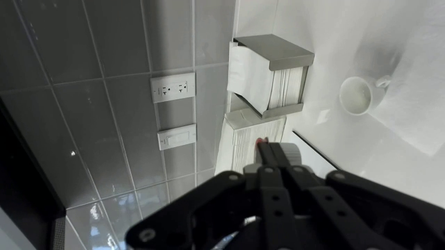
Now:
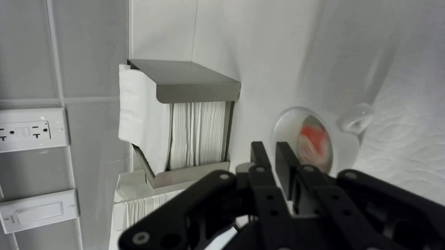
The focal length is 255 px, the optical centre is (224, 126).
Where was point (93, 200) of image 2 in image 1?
[205, 130]
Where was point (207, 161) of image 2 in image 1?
[289, 103]
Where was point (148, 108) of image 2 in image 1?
[252, 71]
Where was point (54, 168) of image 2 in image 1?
[186, 110]
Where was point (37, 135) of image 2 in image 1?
[180, 90]
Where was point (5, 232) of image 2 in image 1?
[160, 149]
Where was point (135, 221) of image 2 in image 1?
[240, 140]
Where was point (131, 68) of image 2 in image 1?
[239, 45]
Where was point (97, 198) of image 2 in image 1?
[207, 129]
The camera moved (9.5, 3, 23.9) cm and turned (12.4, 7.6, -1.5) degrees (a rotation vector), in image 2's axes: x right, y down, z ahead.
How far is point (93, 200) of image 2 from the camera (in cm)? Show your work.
Same point in image 1: (205, 130)
Lens distortion: small
Without the rotation = (205, 130) rotated by (-12.4, -7.6, 1.5) degrees = (168, 186)
Parallax in x = 168 - 93 = 75 px
Pixels from centre = 168 - 224 = -56 px
Depth = (focal length * move right - pixels from centre * move ahead) / parallax = (255 * 9.5 - (-56) * 23.9) / 75 = (2422.5 - (-1338.4)) / 75 = 3760.9 / 75 = 50.1 cm
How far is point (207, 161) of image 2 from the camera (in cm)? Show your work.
Same point in image 1: (289, 103)
Lens distortion: small
Without the rotation = (289, 103) rotated by (-12.4, -7.6, 1.5) degrees = (254, 160)
Parallax in x = 254 - 207 = 47 px
Pixels from centre = 254 - 224 = 30 px
Depth = (focal length * move right - pixels from centre * move ahead) / parallax = (255 * 9.5 - 30 * 23.9) / 47 = (2422.5 - 717) / 47 = 1705.5 / 47 = 36.3 cm
